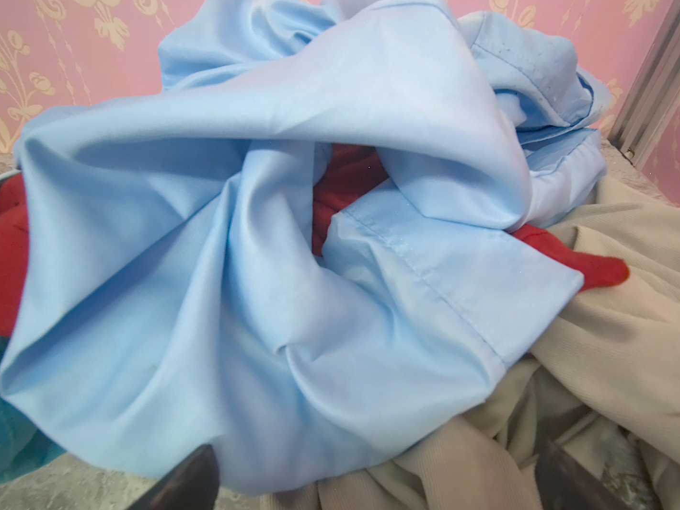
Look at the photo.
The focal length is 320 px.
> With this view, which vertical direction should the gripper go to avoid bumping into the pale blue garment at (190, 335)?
Down.
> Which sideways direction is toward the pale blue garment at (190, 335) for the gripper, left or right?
Left.
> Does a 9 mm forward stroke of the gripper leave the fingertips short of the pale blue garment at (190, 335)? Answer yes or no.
Yes.
